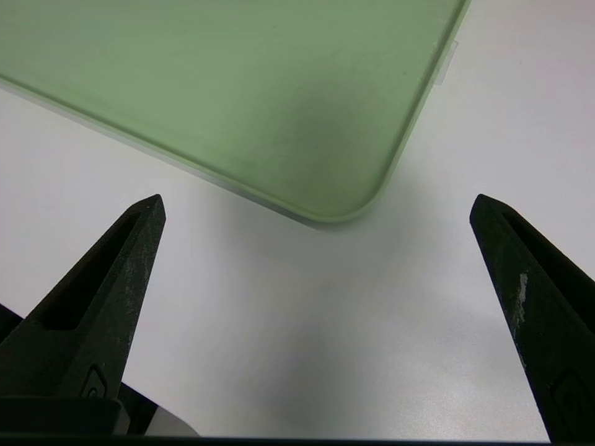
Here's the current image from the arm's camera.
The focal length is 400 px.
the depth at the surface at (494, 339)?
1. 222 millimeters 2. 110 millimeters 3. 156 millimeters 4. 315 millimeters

1

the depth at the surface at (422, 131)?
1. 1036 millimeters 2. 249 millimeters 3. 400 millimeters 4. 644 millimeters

2

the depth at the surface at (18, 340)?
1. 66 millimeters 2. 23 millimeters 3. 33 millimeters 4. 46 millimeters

1

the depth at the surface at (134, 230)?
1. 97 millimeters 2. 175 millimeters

1

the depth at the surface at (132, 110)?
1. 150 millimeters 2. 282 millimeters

2

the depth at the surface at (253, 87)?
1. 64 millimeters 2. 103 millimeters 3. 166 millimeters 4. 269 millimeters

4

